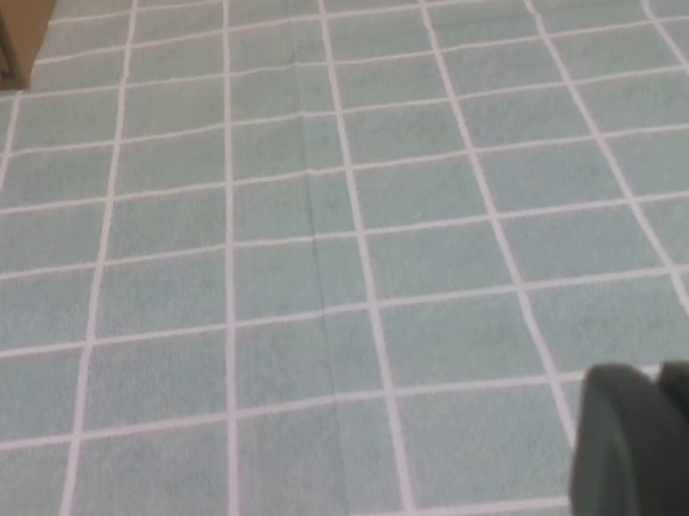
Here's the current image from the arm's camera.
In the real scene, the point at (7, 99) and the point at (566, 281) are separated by 0.25 m, point to point.
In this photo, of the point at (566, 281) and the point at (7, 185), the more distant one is the point at (7, 185).
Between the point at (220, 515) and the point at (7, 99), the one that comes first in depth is the point at (220, 515).
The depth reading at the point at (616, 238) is 0.32 m.
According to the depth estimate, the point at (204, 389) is 0.28 m from the camera.
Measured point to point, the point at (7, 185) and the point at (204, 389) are 0.14 m apart.
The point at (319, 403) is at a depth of 0.28 m.
